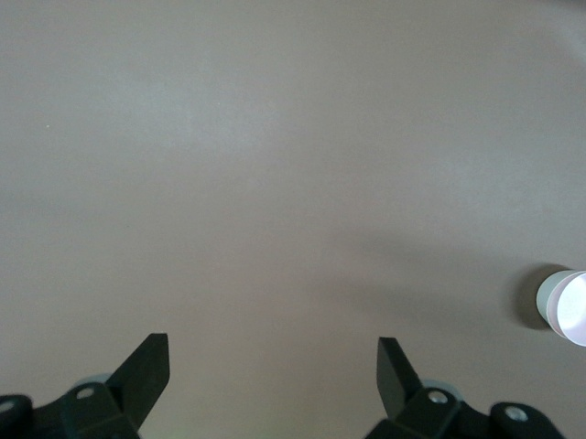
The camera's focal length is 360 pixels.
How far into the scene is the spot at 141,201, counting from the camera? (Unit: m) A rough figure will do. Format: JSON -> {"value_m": 0.60}
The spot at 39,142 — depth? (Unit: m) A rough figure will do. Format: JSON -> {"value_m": 0.59}
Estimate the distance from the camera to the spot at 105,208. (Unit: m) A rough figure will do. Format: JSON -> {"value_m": 0.60}
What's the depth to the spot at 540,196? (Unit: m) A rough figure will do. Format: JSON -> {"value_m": 0.58}
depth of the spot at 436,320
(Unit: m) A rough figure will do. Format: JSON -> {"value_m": 0.61}
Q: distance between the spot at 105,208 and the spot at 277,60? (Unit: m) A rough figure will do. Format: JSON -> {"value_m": 0.38}
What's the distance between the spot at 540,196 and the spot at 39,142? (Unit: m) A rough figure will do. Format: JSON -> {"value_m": 0.84}
